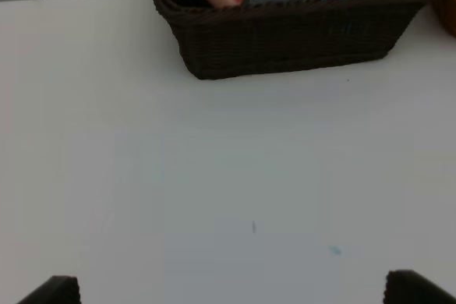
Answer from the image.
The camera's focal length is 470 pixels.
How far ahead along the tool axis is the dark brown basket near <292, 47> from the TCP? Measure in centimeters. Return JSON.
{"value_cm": 33.7}

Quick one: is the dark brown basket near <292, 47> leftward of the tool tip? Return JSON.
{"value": false}

